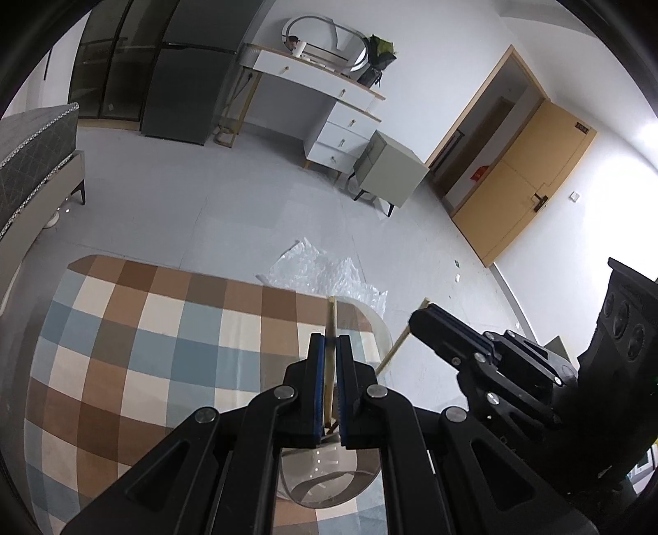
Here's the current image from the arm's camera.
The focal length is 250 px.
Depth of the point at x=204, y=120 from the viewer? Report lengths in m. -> Around 1.2 m
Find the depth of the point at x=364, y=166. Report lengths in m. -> Around 1.6 m
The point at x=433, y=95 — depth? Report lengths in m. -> Around 1.6 m
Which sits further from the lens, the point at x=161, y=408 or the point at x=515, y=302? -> The point at x=515, y=302
